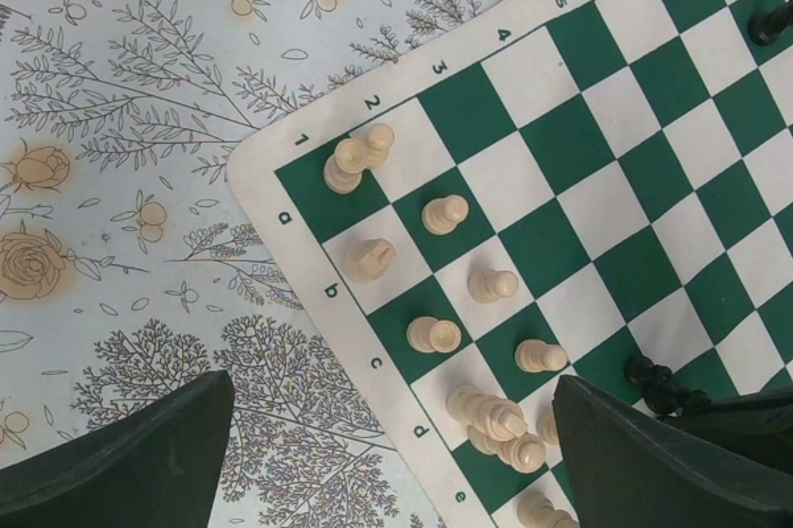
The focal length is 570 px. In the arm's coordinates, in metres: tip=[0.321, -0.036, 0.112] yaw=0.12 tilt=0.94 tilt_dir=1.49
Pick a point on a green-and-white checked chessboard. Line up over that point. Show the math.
Green-and-white checked chessboard: pixel (644, 144)
Going straight down, the gripper lands at: (337, 367)
Gap right in the picture ~ 0.157 m
Gap up in the picture ~ 0.112 m
Picture right, in the arm's axes = (cos(yaw), sin(yaw)) = (cos(0.12), sin(0.12)) = (0.993, 0.120)
Picture up, in the arm's axes = (-sin(yaw), cos(yaw)) = (-0.120, 0.993)
Move = gap right * picture right + gap up * picture up = 0.157 * (0.993, 0.120) + 0.112 * (-0.120, 0.993) = (0.142, 0.130) m
New position = tip + move = (0.321, -0.036) + (0.142, 0.130) = (0.463, 0.094) m
Length of the move = sqrt(0.142**2 + 0.130**2) = 0.193 m
Lined up before the move (within 0.02 m)? 0.193 >= 0.02, so no
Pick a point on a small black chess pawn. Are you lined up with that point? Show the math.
Small black chess pawn: pixel (768, 24)
Going straight down, the gripper lands at: (337, 367)
Gap right in the picture ~ 0.227 m
Gap up in the picture ~ 0.180 m
Picture right, in the arm's axes = (cos(yaw), sin(yaw)) = (cos(0.12), sin(0.12)) = (0.993, 0.120)
Picture up, in the arm's axes = (-sin(yaw), cos(yaw)) = (-0.120, 0.993)
Move = gap right * picture right + gap up * picture up = 0.227 * (0.993, 0.120) + 0.180 * (-0.120, 0.993) = (0.204, 0.206) m
New position = tip + move = (0.321, -0.036) + (0.204, 0.206) = (0.525, 0.170) m
Length of the move = sqrt(0.204**2 + 0.206**2) = 0.290 m
Lined up (within 0.02 m)? 0.290 >= 0.02, so no
